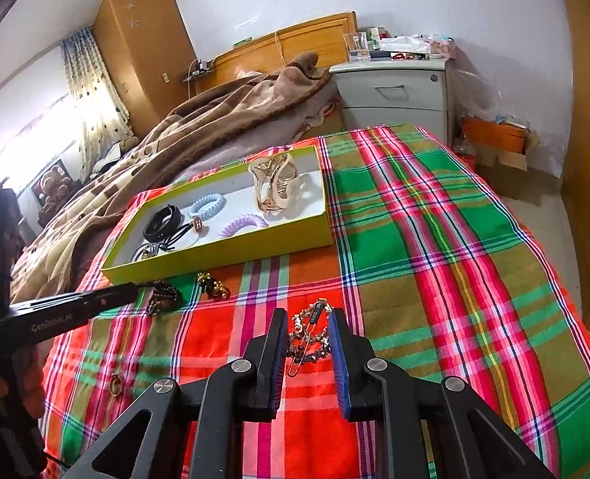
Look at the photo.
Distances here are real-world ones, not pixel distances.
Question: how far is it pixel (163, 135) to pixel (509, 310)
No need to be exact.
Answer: 149 cm

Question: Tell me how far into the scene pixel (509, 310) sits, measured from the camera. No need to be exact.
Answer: 12 cm

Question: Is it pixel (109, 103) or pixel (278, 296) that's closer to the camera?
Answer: Pixel (278, 296)

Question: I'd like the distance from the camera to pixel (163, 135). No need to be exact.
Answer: 117 cm

